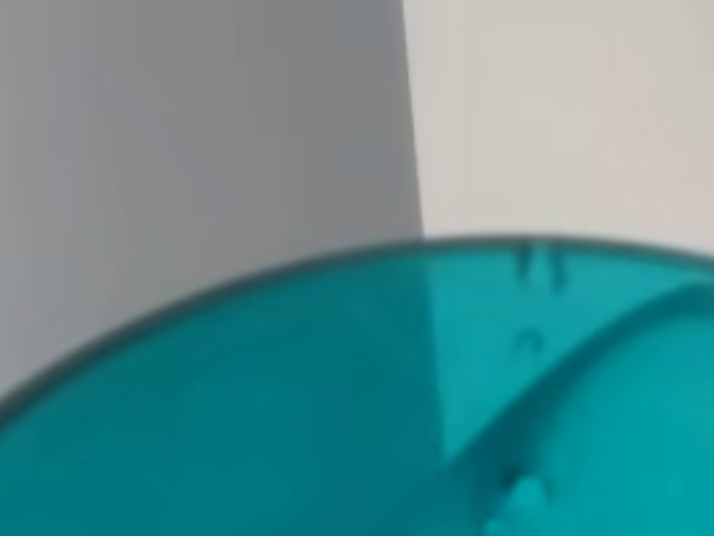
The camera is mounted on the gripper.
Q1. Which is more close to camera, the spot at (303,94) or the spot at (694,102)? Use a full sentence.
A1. Between the spot at (303,94) and the spot at (694,102), the one that comes first in depth is the spot at (694,102).

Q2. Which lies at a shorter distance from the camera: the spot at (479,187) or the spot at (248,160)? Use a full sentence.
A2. In the comparison between the spot at (479,187) and the spot at (248,160), the closer to the camera is the spot at (479,187).

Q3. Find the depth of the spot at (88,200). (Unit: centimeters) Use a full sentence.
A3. The distance from the camera to the spot at (88,200) is 37 centimetres.

